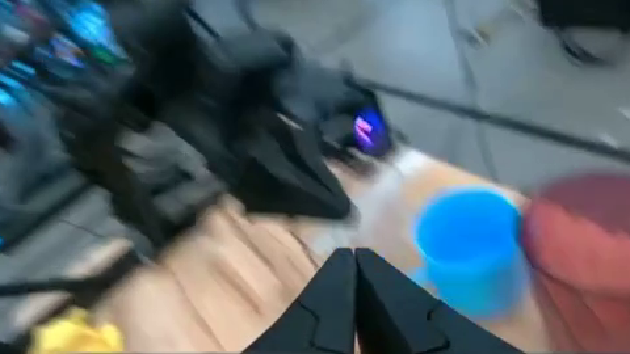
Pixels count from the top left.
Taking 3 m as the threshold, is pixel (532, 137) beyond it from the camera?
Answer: No
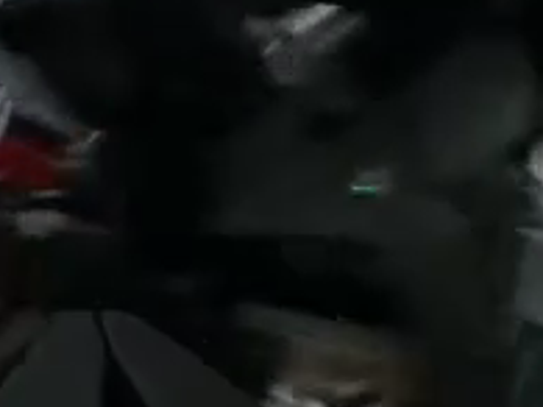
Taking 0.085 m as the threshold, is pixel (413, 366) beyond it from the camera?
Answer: Yes
